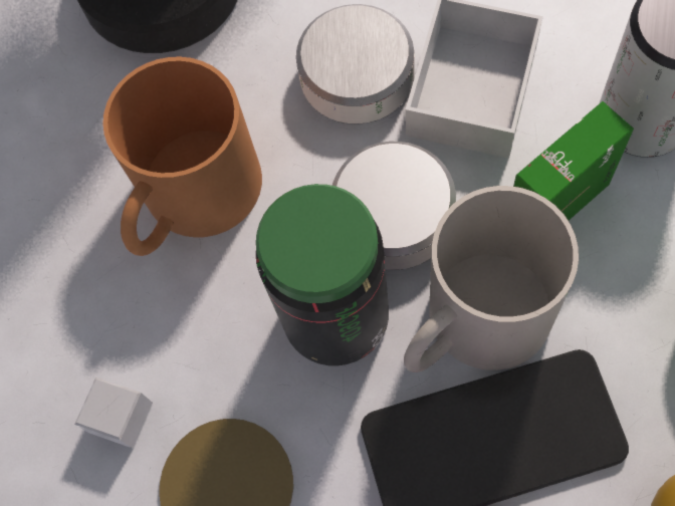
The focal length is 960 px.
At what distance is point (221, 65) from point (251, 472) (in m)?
0.306

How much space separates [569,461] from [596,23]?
1.089ft

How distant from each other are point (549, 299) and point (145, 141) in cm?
29.9

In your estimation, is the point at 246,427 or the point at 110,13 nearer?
the point at 246,427

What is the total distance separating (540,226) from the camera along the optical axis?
22.95 inches

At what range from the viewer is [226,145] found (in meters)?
0.596

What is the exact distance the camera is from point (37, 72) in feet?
2.432

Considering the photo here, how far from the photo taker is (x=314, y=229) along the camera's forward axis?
20.56 inches

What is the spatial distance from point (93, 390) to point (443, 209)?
25.3cm

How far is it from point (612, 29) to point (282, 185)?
275 mm

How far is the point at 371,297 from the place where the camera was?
0.545m

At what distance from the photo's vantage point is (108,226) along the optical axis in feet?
2.264

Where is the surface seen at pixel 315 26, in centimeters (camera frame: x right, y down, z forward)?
(-1.6, -16.4, 69.7)

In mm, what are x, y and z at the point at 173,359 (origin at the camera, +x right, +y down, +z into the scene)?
(-110, 72, 651)

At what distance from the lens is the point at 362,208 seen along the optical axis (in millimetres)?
525

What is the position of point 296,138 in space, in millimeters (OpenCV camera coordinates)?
(-30, -84, 705)

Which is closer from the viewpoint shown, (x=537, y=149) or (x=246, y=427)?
(x=246, y=427)

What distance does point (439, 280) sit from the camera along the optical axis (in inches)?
21.35

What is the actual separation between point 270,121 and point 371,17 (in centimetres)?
10.5

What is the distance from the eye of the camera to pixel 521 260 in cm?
64.8
